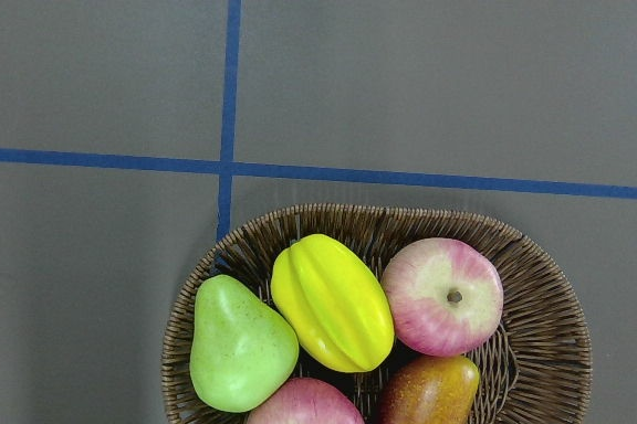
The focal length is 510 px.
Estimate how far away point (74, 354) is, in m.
0.39
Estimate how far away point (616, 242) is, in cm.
42.8
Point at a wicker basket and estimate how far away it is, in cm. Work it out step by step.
Position in the image: (532, 398)
Opposite edges: (162, 366), (591, 366)
Size in the image = 591 - 162 = 429 px
True size ≈ 31.1 cm
Distance = focal length · true size / size in the image = 510 · 31.1 / 429 = 37.0 cm
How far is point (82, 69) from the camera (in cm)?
39.1
